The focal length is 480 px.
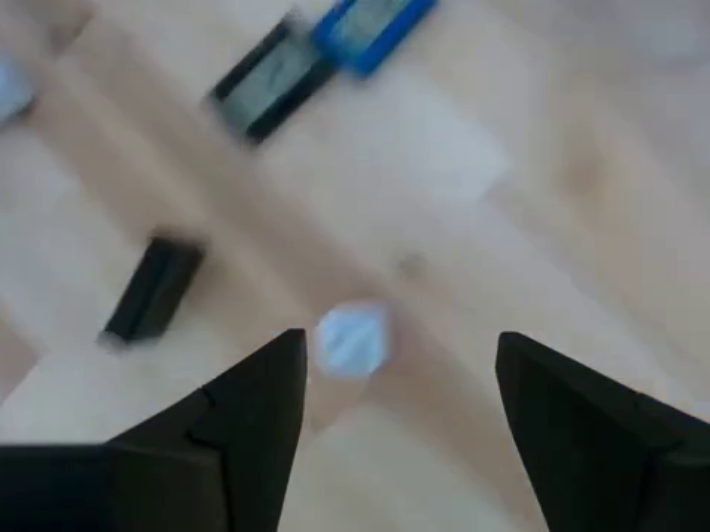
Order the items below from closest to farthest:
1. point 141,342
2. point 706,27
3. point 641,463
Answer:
point 641,463, point 706,27, point 141,342

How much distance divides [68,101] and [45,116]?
0.018 m

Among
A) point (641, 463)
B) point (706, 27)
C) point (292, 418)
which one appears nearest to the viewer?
point (641, 463)

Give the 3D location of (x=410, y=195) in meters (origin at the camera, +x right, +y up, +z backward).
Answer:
(0.029, 0.036, -0.249)

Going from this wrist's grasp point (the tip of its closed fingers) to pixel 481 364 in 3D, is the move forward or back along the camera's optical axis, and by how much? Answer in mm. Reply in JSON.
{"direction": "forward", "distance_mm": 134}

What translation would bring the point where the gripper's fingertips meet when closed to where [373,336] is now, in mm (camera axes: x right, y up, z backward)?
(-3, -13, -112)

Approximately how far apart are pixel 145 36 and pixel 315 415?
0.770ft

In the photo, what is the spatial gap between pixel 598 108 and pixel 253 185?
0.592 ft

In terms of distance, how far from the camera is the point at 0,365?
0.292 metres

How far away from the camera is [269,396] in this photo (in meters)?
0.076

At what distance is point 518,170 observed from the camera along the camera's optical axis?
0.239 meters

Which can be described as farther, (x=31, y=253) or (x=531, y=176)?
(x=31, y=253)

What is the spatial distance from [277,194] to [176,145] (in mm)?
66

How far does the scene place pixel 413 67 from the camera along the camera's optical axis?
248mm

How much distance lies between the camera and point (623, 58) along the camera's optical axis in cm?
23.1

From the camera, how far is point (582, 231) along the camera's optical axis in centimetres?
23.5

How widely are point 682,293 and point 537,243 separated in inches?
2.81

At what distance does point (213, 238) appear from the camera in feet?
0.878

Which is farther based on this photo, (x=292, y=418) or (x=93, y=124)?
(x=93, y=124)

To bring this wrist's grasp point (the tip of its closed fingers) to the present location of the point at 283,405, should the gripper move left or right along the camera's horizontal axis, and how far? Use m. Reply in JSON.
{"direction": "left", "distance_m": 0.024}

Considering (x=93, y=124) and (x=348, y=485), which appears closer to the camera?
(x=348, y=485)

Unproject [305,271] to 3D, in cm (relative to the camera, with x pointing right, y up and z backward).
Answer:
(-2.7, -0.3, -25.9)

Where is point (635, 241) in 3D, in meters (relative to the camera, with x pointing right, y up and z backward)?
(0.136, 0.012, -0.230)

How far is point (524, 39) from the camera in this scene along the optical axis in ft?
0.782

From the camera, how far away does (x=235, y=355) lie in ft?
0.872

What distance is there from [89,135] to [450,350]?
0.240 m

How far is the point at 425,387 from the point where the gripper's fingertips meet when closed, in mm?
148
